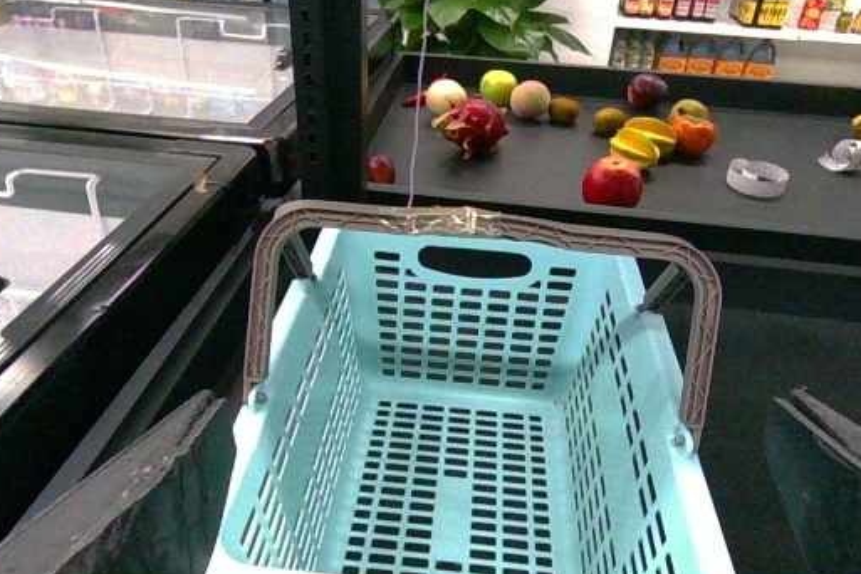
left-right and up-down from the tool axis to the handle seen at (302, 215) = Left 89 mm, then down 104 mm
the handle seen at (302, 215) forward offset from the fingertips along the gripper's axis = 303 mm
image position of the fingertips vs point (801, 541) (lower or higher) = Higher
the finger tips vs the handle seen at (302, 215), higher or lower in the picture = Lower
